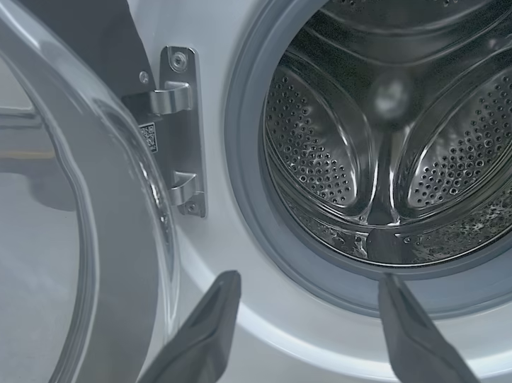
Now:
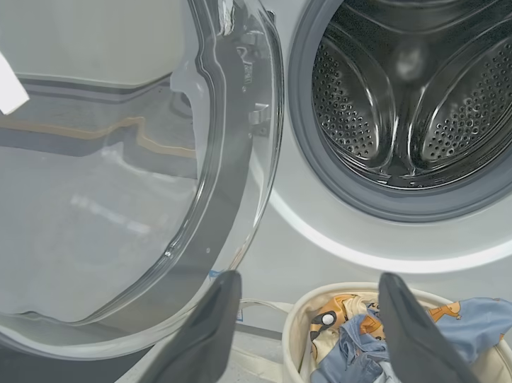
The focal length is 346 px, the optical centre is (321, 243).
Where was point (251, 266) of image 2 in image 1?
hidden
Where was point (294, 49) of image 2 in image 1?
[223, 106]
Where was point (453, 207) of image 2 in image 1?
[459, 304]
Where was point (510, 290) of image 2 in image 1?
out of view
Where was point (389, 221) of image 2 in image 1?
[374, 318]
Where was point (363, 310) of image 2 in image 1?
out of view
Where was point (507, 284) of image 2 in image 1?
out of view
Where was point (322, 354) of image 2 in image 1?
out of view
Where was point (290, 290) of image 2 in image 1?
out of view
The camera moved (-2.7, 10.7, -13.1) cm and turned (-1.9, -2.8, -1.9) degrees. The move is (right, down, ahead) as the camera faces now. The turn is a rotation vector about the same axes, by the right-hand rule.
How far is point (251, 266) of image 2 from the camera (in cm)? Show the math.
Same point in image 1: hidden, so can't triangulate
Estimated depth ≈ 59.2 cm
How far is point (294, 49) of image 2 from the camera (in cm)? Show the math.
Same point in image 1: (223, 106)
Lens distortion: small
Corrected for the turn = (223, 106) rotated by (1.9, 2.8, 1.9) degrees = (245, 91)
Disparity in x = 245 - 294 = -49 px
Pixels from centre = 245 - 321 = -76 px
Depth = (focal length * move right - pixels from centre * move ahead) / disparity = (346 * (-2.7) - (-76) * (-13.1)) / (-49) = (-934.2 - 995.6) / (-49) = -1929.8 / (-49) = 39.4 cm
